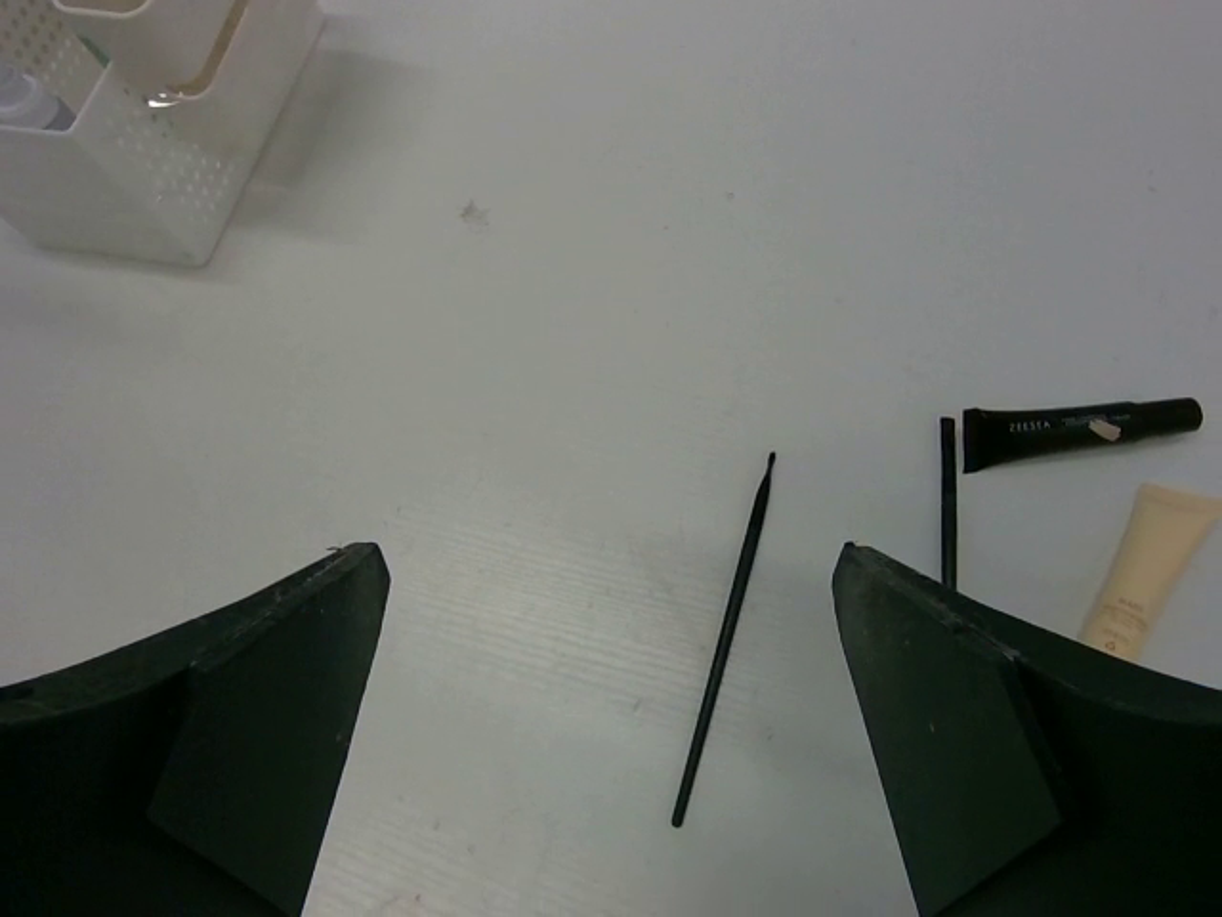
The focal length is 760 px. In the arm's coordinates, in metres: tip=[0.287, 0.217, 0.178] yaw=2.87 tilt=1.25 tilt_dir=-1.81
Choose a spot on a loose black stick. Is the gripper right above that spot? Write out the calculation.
Loose black stick: at (726, 640)
Going straight down, the gripper lands at: (654, 668)
Gap right in the picture ≈ 0.030 m
Gap up in the picture ≈ 0.011 m
Picture right, in the arm's axes = (cos(yaw), sin(yaw)) = (cos(2.87), sin(2.87)) = (-0.963, 0.268)
Picture up, in the arm's axes = (-sin(yaw), cos(yaw)) = (-0.268, -0.963)
Move = gap right × picture right + gap up × picture up = 0.030 × (-0.963, 0.268) + 0.011 × (-0.268, -0.963) = (-0.032, -0.003) m
New position = tip + move = (0.287, 0.217) + (-0.032, -0.003) = (0.255, 0.214) m
Length of the move = √((-0.032)² + (-0.003)²) = 0.032 m
Lined up (within 0.02 m)? 0.032 ≥ 0.02, so no
